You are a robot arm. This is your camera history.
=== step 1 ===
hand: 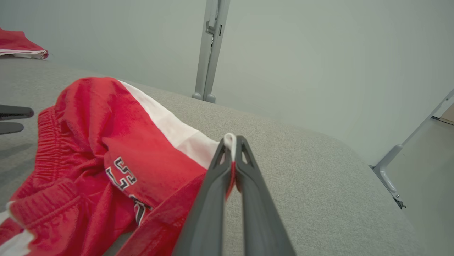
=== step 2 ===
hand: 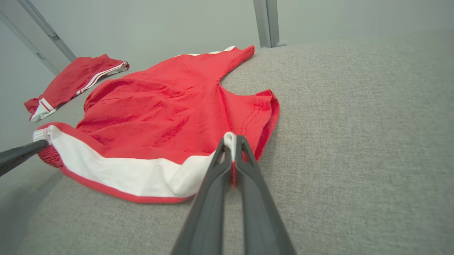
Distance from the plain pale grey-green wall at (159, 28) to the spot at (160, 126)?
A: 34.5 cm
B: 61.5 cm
B: 61.5 cm

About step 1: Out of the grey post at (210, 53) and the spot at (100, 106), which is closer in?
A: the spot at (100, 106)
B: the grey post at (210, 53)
A: the spot at (100, 106)

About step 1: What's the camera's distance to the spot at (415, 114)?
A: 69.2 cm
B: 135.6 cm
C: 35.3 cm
A: 69.2 cm

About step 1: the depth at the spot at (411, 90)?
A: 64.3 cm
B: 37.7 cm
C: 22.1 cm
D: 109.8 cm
A: 64.3 cm

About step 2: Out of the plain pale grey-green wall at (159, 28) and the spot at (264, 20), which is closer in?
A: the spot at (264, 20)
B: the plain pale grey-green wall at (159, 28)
A: the spot at (264, 20)

